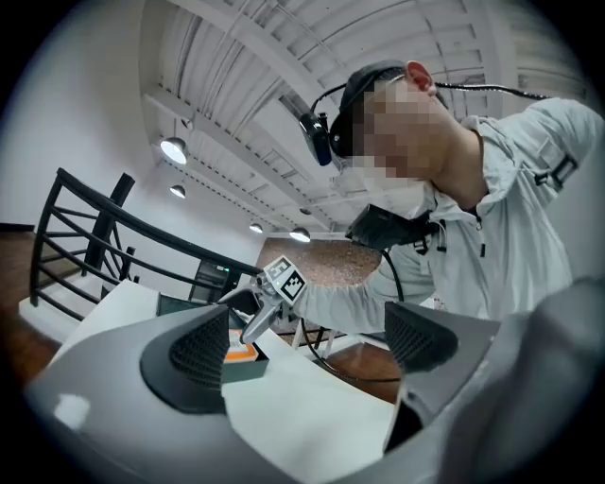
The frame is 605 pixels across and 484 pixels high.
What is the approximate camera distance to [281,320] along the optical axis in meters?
0.27

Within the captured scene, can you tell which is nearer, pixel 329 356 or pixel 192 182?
pixel 329 356

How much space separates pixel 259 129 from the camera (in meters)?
1.70

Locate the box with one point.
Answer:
(238, 355)

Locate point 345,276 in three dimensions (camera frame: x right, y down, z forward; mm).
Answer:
(1099, 962, 3702)

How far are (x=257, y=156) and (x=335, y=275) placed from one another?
353.8 centimetres

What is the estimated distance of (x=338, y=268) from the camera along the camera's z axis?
392.5 centimetres

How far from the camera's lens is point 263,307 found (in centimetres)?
24.3

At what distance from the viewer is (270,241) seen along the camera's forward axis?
669.1cm

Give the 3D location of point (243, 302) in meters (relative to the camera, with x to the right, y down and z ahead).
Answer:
(-0.141, 0.143, 0.298)

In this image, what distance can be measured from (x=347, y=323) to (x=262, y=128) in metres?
2.25

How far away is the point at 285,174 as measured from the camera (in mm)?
3029

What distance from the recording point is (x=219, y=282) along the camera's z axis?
569.7 cm

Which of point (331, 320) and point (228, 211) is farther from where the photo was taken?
point (228, 211)

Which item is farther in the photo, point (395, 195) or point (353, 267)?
point (353, 267)

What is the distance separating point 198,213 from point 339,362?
6.13 metres

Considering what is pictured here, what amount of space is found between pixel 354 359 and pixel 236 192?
5088 mm

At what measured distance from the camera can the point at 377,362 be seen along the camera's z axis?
1.71m
